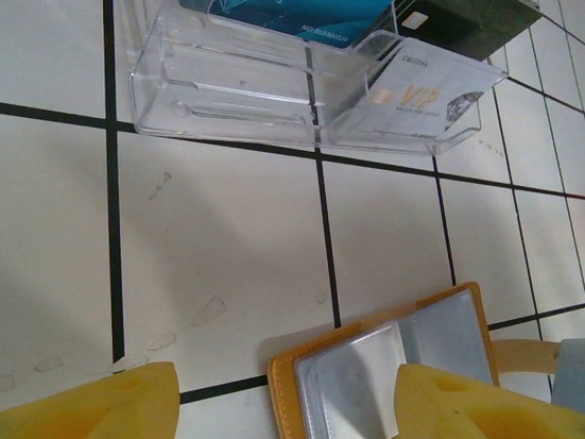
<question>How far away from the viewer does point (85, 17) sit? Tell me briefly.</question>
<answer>Looking through the camera, point (85, 17) is about 15.4 cm away.</answer>
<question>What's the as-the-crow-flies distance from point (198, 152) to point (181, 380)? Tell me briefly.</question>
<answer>Point (198, 152) and point (181, 380) sit about 8.8 cm from each other.</answer>
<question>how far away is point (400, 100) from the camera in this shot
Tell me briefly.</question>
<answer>In camera coordinates, point (400, 100) has a depth of 21.4 cm.</answer>
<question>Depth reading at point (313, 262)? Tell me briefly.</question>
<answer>Point (313, 262) appears at a camera distance of 19.6 cm.</answer>
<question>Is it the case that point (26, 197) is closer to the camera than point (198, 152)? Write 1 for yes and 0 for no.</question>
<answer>1</answer>
